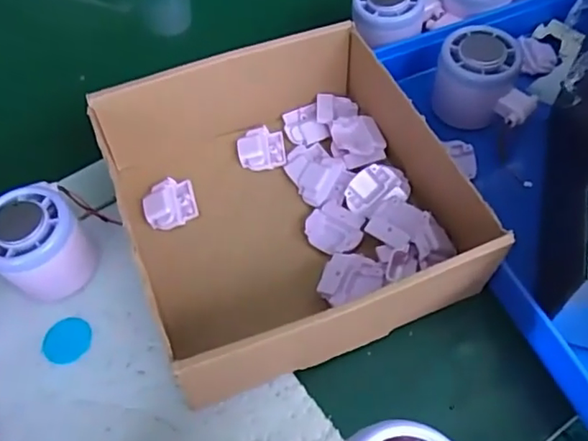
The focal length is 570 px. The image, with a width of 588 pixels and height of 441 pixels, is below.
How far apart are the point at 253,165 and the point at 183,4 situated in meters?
0.275

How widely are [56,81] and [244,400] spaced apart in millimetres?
1167

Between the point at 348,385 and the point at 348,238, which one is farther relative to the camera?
the point at 348,238

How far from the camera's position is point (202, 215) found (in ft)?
1.294

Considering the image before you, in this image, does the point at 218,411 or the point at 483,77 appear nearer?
the point at 218,411

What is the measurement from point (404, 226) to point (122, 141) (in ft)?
0.644

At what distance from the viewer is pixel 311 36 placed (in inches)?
16.13

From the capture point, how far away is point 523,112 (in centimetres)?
39.4

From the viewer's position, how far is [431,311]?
0.347 m

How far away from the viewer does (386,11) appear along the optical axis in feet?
1.436

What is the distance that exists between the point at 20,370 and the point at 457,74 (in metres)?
0.342

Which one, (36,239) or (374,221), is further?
(374,221)

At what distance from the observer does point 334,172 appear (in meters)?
0.401

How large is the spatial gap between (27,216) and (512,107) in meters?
0.327

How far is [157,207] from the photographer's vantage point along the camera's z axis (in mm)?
386

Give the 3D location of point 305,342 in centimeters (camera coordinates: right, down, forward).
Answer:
(0.7, 7.2, 33.5)

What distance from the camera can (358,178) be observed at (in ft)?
1.284

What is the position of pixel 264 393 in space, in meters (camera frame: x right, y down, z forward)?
(-0.017, 0.100, 0.327)

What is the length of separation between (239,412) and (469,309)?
0.155 m

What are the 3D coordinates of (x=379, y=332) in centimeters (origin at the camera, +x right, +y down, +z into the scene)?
(5.2, 6.8, 34.2)

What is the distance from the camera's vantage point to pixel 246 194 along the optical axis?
0.405 m
